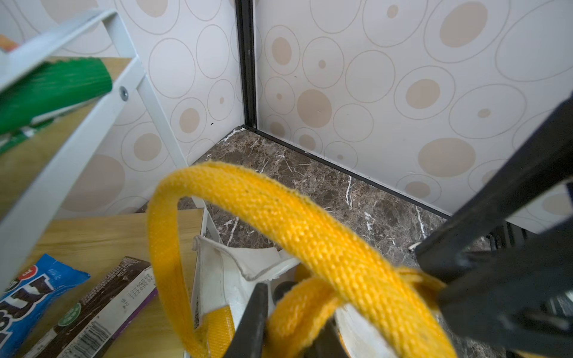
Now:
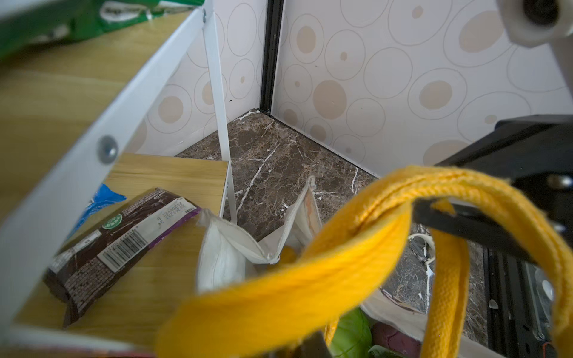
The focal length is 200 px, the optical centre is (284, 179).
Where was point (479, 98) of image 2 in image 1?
[469, 93]
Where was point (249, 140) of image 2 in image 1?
[236, 162]
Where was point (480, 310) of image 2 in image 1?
hidden
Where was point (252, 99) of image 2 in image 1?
[235, 117]
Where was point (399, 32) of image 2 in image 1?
[375, 33]
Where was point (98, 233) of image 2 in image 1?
[52, 333]
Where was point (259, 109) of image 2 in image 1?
[244, 126]
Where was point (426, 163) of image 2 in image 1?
[421, 165]
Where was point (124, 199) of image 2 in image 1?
[87, 277]
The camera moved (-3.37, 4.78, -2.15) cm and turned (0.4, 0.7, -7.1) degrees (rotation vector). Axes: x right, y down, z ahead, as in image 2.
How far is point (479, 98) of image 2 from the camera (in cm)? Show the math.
Same point in image 1: (469, 93)
Lens distortion: small
With the camera's turn undone = (469, 93) rotated by (-0.4, -0.7, 7.1) degrees = (473, 119)
Parallax in y = 119 - 98 = 21 px
Pixels from centre = 119 - 179 = -60 px
Depth = (focal length × move down - pixels from centre × move ahead) / parallax = (200 × 4.78 - (-60) × (-2.15)) / 21 = (956 - 129) / 21 = 827 / 21 = 39.4 cm
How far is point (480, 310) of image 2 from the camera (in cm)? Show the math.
Same point in image 1: hidden, so can't triangulate
Estimated depth ≈ 37.6 cm
